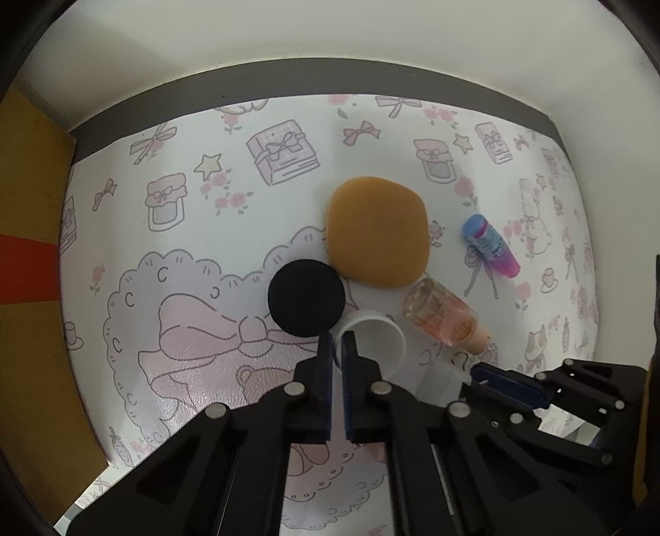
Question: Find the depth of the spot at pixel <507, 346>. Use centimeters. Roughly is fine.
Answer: 16 cm

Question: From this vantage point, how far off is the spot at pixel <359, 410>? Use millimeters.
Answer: 73 mm

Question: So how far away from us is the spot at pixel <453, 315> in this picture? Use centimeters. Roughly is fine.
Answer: 13 cm

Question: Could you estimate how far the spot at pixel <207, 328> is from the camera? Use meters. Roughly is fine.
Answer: 0.12 m

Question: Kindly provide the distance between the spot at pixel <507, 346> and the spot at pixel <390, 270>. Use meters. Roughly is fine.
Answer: 0.12 m

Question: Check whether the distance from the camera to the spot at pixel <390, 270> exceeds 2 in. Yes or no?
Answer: yes

